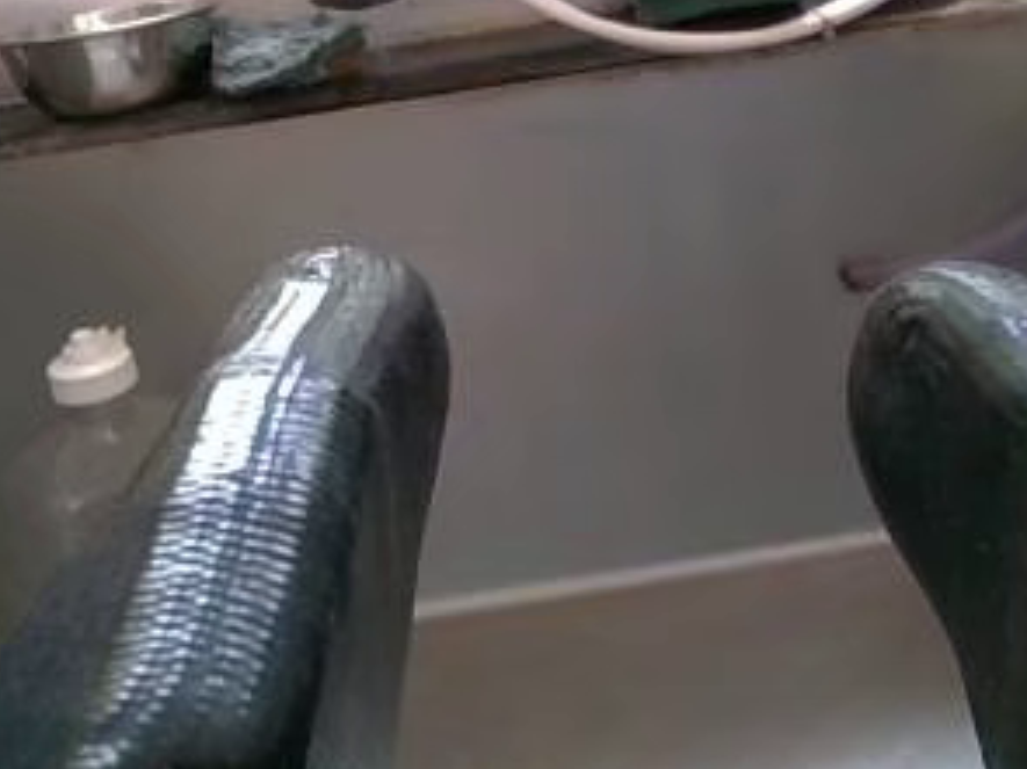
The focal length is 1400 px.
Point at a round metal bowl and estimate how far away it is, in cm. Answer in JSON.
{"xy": [120, 60], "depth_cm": 50.9}
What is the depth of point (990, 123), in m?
0.53
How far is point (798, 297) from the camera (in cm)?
54.7
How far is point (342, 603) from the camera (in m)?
0.06
